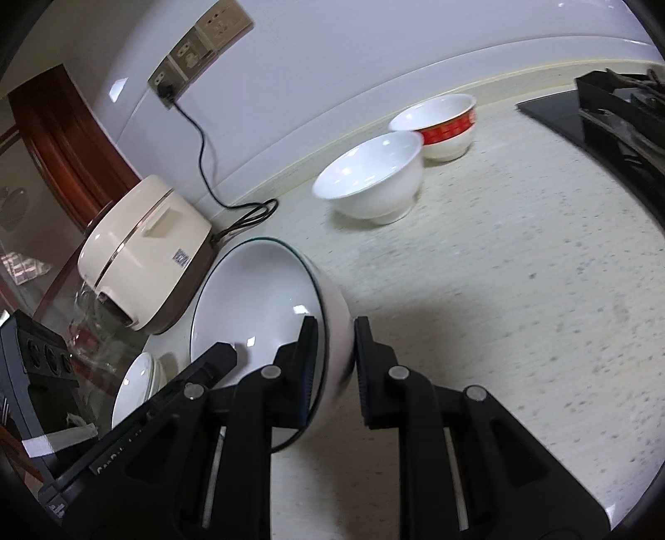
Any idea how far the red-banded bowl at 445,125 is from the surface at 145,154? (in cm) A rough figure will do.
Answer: approx 62cm
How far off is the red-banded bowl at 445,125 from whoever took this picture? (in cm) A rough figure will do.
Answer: Depth: 20cm.
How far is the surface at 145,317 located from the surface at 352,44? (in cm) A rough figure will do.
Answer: Somewhere around 54cm.
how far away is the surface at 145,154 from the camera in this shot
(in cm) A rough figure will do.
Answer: It's roughly 44cm from the lens.
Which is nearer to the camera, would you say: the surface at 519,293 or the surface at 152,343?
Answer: The nearer one is the surface at 519,293.
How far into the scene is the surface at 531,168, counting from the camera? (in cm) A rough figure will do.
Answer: Depth: 17cm.
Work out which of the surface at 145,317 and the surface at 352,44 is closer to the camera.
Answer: The surface at 352,44 sits closer.
